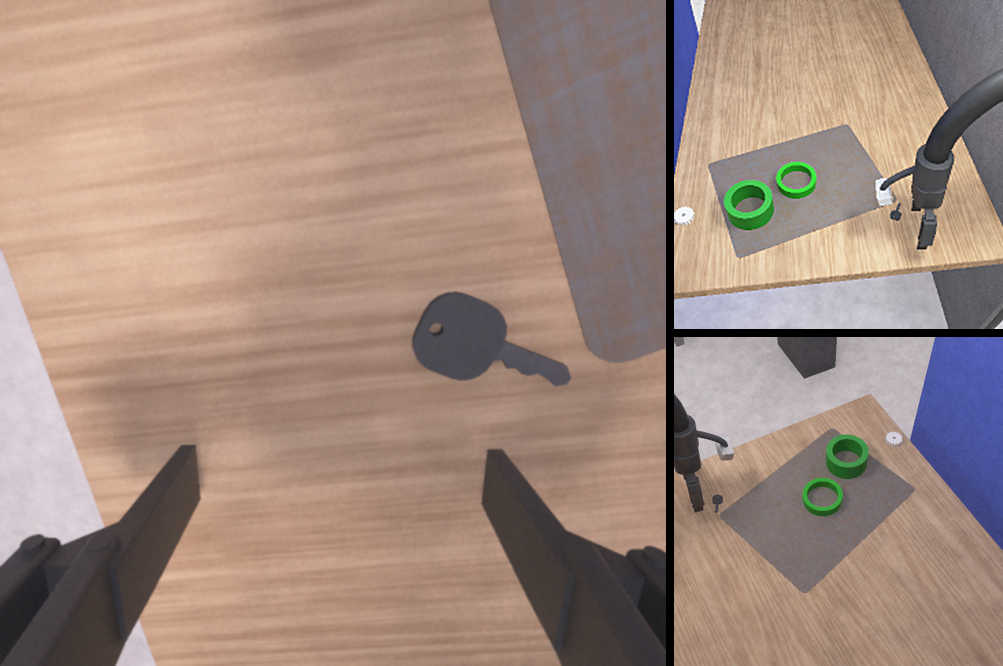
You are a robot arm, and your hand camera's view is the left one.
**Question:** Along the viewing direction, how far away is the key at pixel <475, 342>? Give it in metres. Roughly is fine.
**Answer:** approximately 0.12 metres

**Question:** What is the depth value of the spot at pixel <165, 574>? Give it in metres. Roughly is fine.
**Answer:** approximately 0.16 metres

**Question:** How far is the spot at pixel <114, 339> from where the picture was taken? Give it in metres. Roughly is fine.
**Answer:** approximately 0.13 metres

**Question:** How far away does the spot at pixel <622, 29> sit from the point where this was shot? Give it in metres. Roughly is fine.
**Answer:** approximately 0.10 metres

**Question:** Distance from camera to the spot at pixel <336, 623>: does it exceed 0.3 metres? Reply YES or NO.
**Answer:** NO

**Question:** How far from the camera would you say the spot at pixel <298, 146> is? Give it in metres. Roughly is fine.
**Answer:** approximately 0.11 metres

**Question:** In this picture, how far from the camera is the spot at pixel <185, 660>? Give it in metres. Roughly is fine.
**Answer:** approximately 0.18 metres

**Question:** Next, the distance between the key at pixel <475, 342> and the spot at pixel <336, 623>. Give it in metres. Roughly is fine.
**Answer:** approximately 0.13 metres

